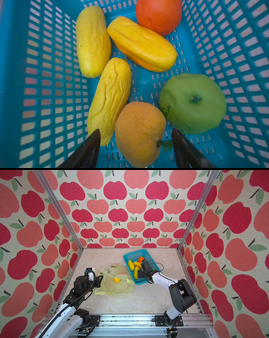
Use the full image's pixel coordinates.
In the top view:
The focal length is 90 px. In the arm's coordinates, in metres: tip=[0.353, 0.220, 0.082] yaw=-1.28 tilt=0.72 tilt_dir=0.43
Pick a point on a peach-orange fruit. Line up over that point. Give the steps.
Peach-orange fruit: pixel (139, 131)
Going straight down, the gripper lands at: (135, 135)
Offset right in the image ≈ 0.006 m
Offset up in the image ≈ 0.005 m
Image right, in the arm's axes = (cos(yaw), sin(yaw)) = (cos(-1.28), sin(-1.28)) = (0.287, -0.958)
Image up, in the arm's axes = (-sin(yaw), cos(yaw)) = (0.958, 0.287)
Move = offset right × image right + offset up × image up = 0.006 × (0.287, -0.958) + 0.005 × (0.958, 0.287) = (0.007, -0.004) m
Target = tip + move = (0.353, 0.220) + (0.007, -0.004) = (0.360, 0.216) m
Length of the move = √(0.007² + (-0.004)²) = 0.008 m
Lined up already (within 0.02 m)? 0.008 < 0.02, so yes
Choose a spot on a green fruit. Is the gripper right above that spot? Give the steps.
Green fruit: pixel (192, 101)
Going straight down, the gripper lands at: (135, 135)
Offset right in the image ≈ 0.056 m
Offset up in the image ≈ 0.031 m
Image right, in the arm's axes = (cos(yaw), sin(yaw)) = (cos(-1.28), sin(-1.28)) = (0.287, -0.958)
Image up, in the arm's axes = (-sin(yaw), cos(yaw)) = (0.958, 0.287)
Move = offset right × image right + offset up × image up = 0.056 × (0.287, -0.958) + 0.031 × (0.958, 0.287) = (0.046, -0.045) m
Target = tip + move = (0.353, 0.220) + (0.046, -0.045) = (0.399, 0.175) m
Length of the move = √(0.046² + (-0.045)²) = 0.064 m
Lined up (within 0.02 m)? 0.064 ≥ 0.02, so no
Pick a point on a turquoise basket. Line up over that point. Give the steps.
Turquoise basket: pixel (240, 60)
Going straight down, the gripper lands at: (135, 135)
Offset right in the image ≈ 0.119 m
Offset up in the image ≈ 0.075 m
Image right, in the arm's axes = (cos(yaw), sin(yaw)) = (cos(-1.28), sin(-1.28)) = (0.287, -0.958)
Image up, in the arm's axes = (-sin(yaw), cos(yaw)) = (0.958, 0.287)
Move = offset right × image right + offset up × image up = 0.119 × (0.287, -0.958) + 0.075 × (0.958, 0.287) = (0.106, -0.092) m
Target = tip + move = (0.353, 0.220) + (0.106, -0.092) = (0.459, 0.128) m
Length of the move = √(0.106² + (-0.092)²) = 0.140 m
Lined up already (within 0.02 m)? 0.140 ≥ 0.02, so no
